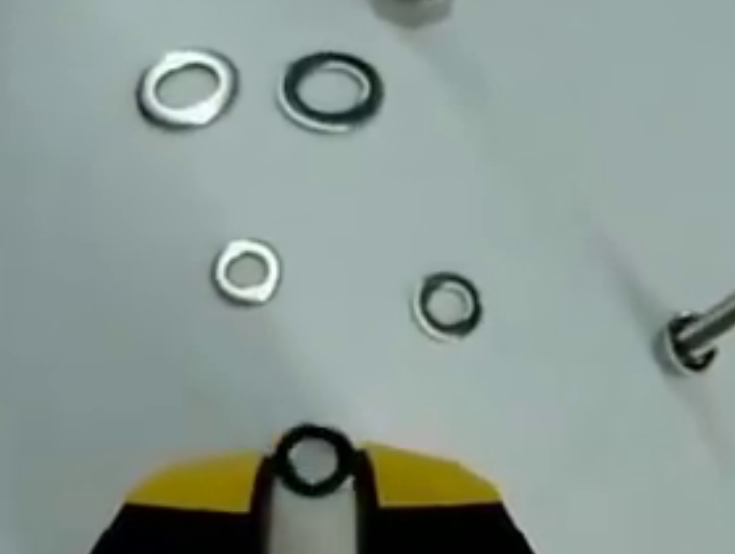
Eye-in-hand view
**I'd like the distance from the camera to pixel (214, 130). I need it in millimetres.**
171mm

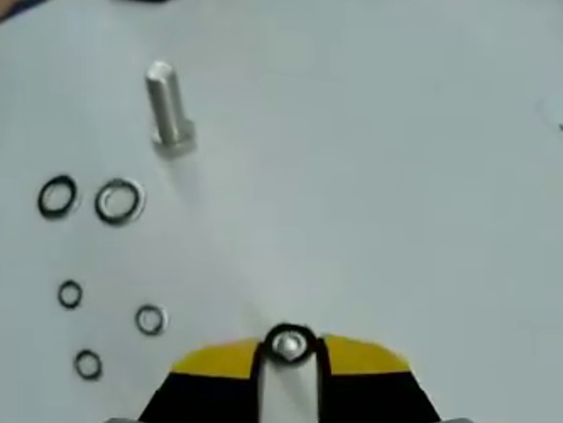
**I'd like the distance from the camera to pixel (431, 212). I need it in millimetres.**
239mm

